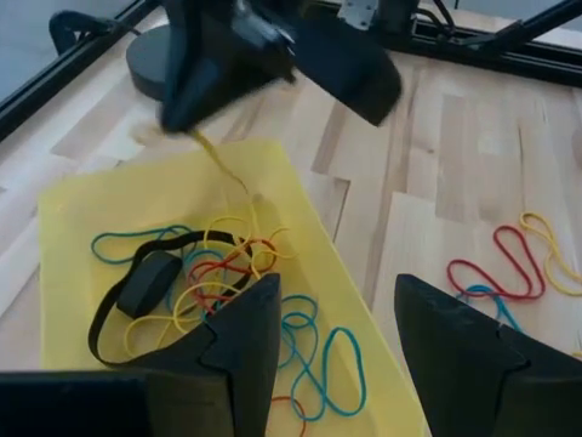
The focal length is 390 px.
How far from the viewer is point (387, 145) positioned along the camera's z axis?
0.44 metres

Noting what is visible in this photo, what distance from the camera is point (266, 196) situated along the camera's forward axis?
0.38m

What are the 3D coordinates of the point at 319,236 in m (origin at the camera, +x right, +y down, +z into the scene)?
(0.021, 0.013, 0.290)

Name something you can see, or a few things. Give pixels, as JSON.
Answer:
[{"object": "thin yellow rubber band", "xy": [226, 164]}]

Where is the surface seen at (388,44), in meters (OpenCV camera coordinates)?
(0.141, -0.252, 0.564)

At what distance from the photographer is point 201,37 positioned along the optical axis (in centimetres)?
20.9

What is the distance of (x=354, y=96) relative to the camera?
0.16 meters

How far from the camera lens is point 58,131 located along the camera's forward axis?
16.91 inches

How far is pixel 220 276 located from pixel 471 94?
40.9 centimetres

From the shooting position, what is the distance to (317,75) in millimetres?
168

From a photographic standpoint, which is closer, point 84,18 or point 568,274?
point 568,274

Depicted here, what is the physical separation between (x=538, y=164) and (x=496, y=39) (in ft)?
0.69

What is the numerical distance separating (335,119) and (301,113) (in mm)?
41

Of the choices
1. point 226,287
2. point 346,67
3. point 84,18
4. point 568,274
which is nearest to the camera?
point 346,67

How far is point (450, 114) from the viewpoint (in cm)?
47.9

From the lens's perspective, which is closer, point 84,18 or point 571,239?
point 571,239

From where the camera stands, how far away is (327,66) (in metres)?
0.16

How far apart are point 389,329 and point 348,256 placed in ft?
0.24
